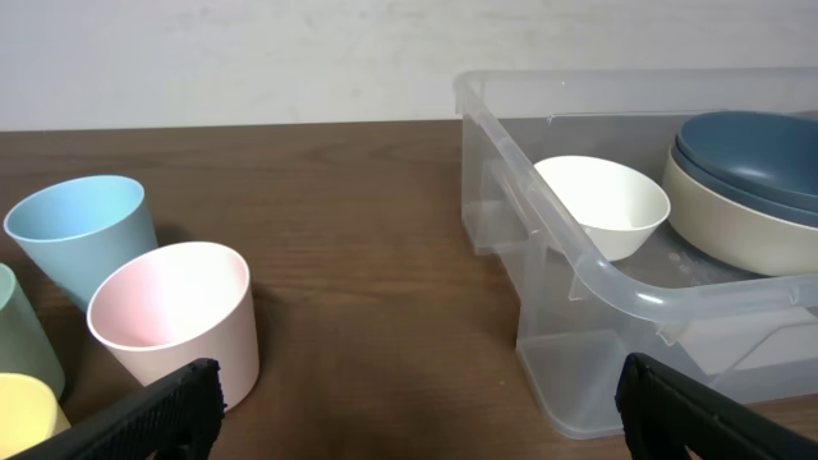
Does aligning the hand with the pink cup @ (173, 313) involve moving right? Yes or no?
no
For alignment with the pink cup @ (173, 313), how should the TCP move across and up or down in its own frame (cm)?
It's 14.7 cm left and 8.5 cm down in the gripper's frame.
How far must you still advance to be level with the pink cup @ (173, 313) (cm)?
Close to 13.4 cm.
